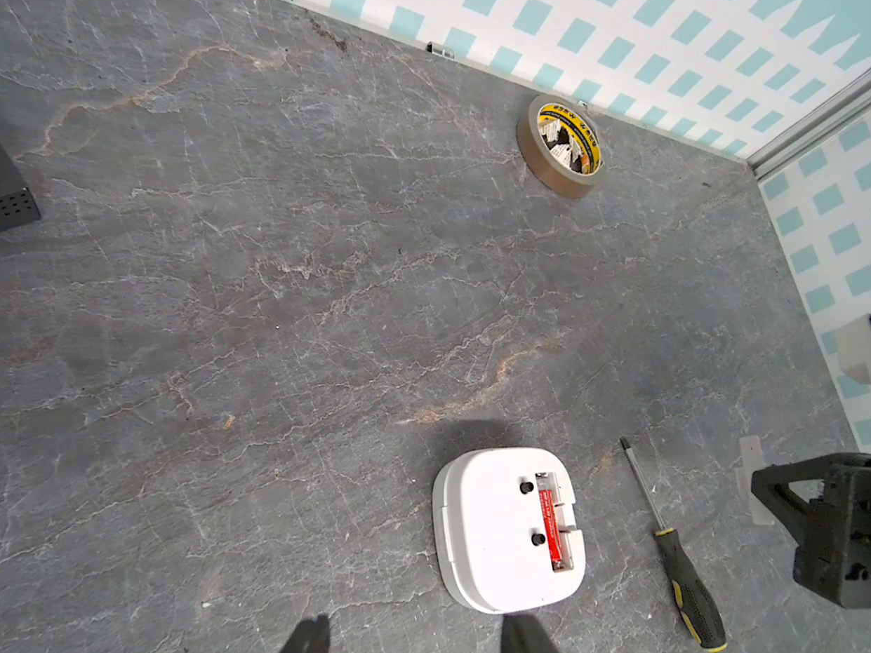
Prompt: Need the left-right offset of the screwdriver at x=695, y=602 wrt the fingertips. Measure in inches.
Response: 8.4 inches to the right to line up with the screwdriver.

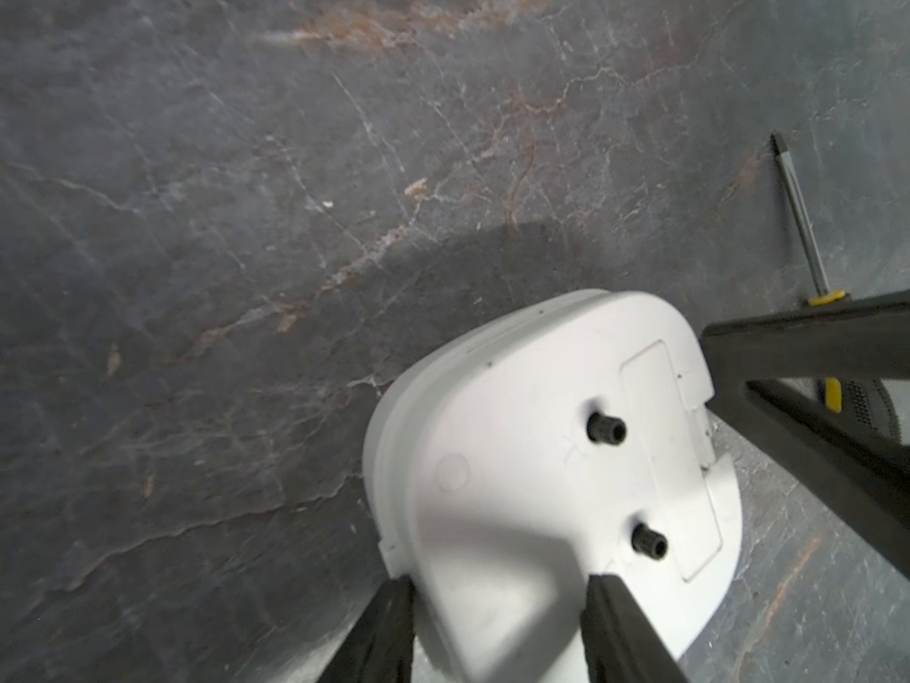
Prompt: Need the left-right offset of the small black knob at x=605, y=428 wrt the fingertips. Measure in inches.
Response: 1.0 inches to the right to line up with the small black knob at x=605, y=428.

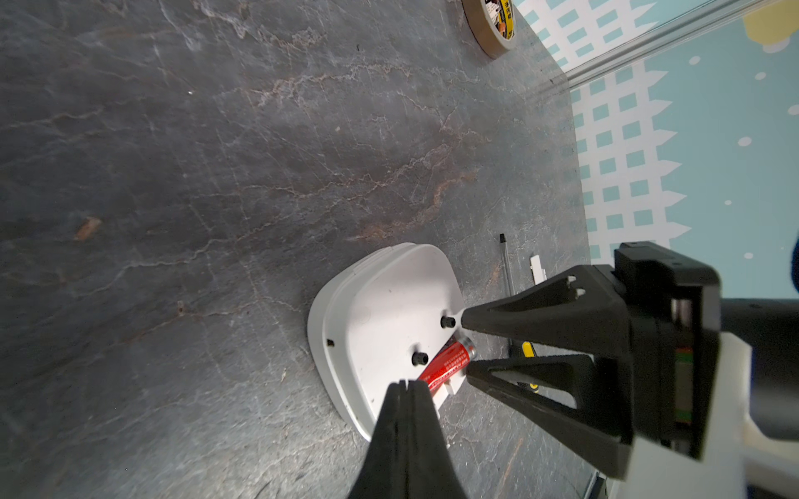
Prompt: Need the left-right offset of the red battery wrt the fingertips. Measure in inches.
Response: 1.2 inches to the right to line up with the red battery.

